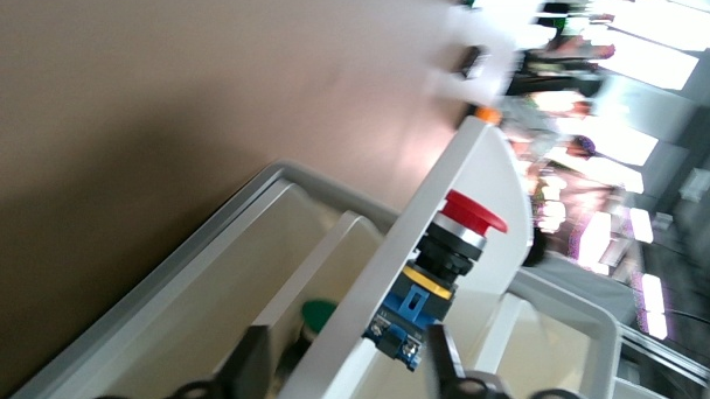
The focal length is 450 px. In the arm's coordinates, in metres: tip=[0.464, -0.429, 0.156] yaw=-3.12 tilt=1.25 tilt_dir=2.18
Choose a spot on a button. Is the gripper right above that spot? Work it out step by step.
Button: at (450, 254)
Where the gripper would land: (51, 164)
Gap right in the image: about 0.058 m
Gap up in the image: about -0.014 m
Image right, in the arm's axes = (cos(yaw), sin(yaw)) = (cos(-3.12), sin(-3.12)) = (-1.000, -0.022)
Image up, in the arm's axes = (-sin(yaw), cos(yaw)) = (0.022, -1.000)
Move = gap right * image right + gap up * image up = 0.058 * (-1.000, -0.022) + (-0.014) * (0.022, -1.000) = (-0.058, 0.013) m
Target = tip + move = (0.464, -0.429) + (-0.058, 0.013) = (0.406, -0.416) m
Distance to move = sqrt((-0.058)^2 + 0.013^2) = 0.059 m
Lined up (within 0.02 m)? 0.059 >= 0.02, so no
